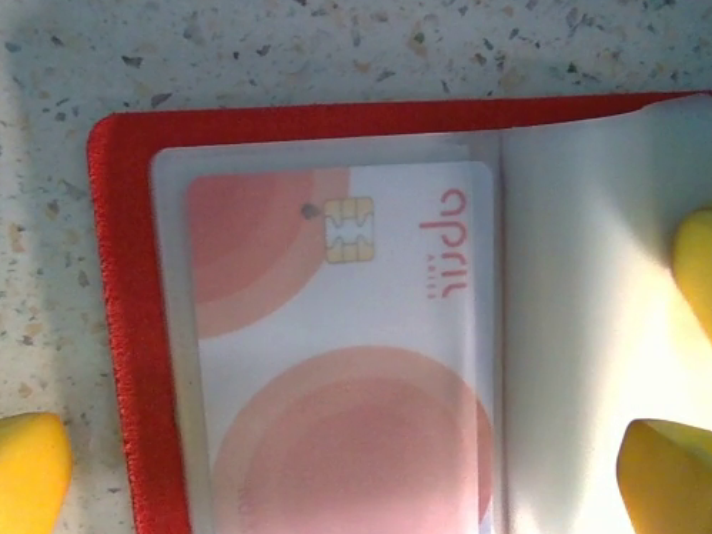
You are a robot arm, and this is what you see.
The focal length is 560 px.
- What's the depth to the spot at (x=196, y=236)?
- about 91 mm
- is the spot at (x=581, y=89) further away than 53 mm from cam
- yes
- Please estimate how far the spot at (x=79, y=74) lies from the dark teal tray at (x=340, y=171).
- There isn't a dark teal tray in this view.
